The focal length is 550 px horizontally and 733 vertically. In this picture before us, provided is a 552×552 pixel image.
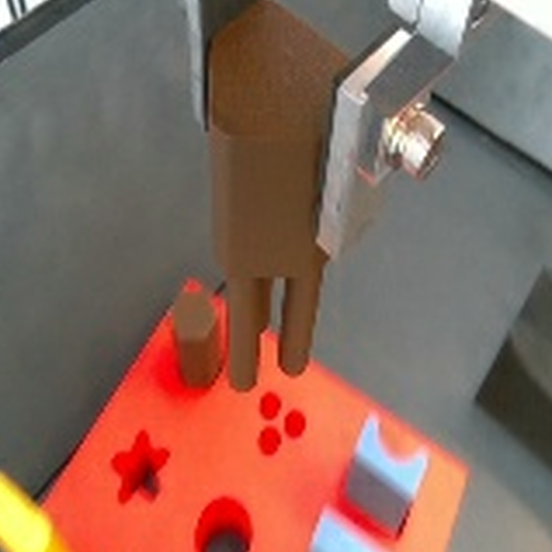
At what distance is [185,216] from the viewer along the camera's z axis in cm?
46.4

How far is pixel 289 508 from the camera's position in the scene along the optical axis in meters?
0.355

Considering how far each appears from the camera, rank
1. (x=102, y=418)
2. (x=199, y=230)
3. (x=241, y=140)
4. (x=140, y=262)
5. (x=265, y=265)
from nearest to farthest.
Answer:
(x=241, y=140) → (x=265, y=265) → (x=102, y=418) → (x=140, y=262) → (x=199, y=230)

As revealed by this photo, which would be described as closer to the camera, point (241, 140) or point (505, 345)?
point (241, 140)

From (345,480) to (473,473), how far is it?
121mm

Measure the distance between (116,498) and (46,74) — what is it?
235 millimetres

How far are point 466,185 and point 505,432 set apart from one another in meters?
0.204

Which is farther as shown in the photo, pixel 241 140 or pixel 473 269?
pixel 473 269

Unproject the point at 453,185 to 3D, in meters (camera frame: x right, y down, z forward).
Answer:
(0.180, -0.069, 0.563)

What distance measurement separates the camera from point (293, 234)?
0.151 meters

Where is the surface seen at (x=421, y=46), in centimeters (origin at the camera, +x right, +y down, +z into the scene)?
(2.9, -3.4, 10.9)

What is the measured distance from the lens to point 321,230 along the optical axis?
0.139 meters

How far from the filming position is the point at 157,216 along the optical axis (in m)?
0.449

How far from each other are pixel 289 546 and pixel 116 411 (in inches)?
5.46

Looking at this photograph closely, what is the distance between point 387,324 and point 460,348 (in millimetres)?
63

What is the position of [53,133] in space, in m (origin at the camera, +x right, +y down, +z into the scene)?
(-0.166, -0.080, 0.397)

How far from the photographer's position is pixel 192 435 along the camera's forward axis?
0.374 m

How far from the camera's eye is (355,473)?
33.1 centimetres

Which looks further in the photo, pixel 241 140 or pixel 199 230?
pixel 199 230

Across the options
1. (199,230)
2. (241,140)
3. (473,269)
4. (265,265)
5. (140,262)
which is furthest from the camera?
(473,269)

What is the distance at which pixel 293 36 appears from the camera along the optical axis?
149mm

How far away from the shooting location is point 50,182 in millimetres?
396

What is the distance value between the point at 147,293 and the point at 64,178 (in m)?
0.095
